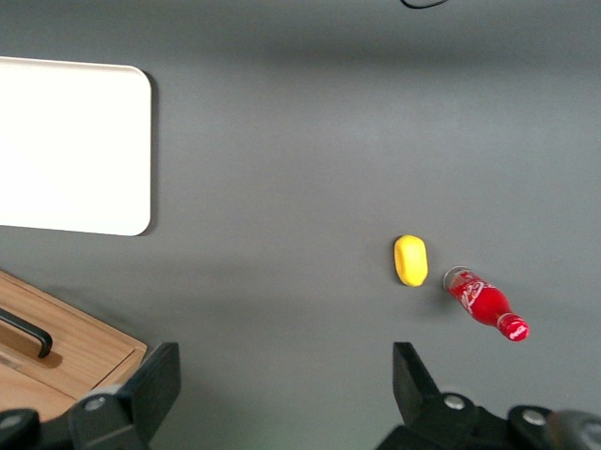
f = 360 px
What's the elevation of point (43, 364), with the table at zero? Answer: Approx. 14.9 centimetres
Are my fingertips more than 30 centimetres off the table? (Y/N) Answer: Y
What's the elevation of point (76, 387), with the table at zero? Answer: Approx. 16.3 centimetres
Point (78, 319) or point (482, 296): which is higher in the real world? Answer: Point (482, 296)
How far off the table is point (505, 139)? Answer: Approx. 0.0 centimetres
